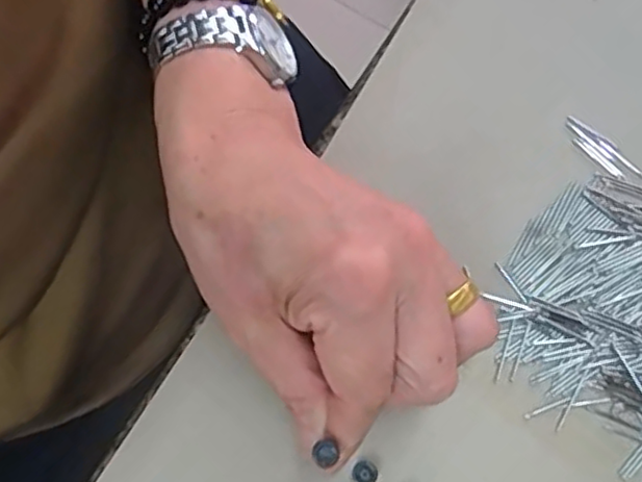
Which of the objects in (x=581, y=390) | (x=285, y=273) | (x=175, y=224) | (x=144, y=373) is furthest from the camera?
(x=144, y=373)

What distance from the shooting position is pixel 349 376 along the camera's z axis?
208 millimetres

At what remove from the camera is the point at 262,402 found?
0.851 feet

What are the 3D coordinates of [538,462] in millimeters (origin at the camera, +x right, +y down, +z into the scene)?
(79, 81, 243)

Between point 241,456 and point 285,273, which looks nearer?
point 285,273

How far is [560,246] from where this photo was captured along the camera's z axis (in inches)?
10.33

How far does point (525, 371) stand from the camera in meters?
0.25

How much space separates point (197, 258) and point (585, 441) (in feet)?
0.51

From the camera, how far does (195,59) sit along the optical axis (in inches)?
9.38

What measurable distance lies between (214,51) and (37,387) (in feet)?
0.51

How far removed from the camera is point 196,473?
0.26m

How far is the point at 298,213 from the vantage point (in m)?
0.21

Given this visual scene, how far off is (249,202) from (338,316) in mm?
46

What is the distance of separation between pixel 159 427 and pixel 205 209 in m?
0.09

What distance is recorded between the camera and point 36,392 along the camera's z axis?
11.25 inches

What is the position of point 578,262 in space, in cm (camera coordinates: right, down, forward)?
(10.1, 0.9, 26.0)

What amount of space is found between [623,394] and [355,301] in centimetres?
12.4

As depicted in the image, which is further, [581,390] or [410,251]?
[581,390]

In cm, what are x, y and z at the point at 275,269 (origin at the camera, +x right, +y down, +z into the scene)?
(-1.3, 0.8, 20.2)

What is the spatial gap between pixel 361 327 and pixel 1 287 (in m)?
0.15

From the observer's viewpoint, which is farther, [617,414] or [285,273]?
[617,414]

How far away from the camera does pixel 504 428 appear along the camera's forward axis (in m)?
0.25

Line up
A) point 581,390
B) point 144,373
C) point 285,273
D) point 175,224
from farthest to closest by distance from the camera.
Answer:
point 144,373
point 581,390
point 175,224
point 285,273
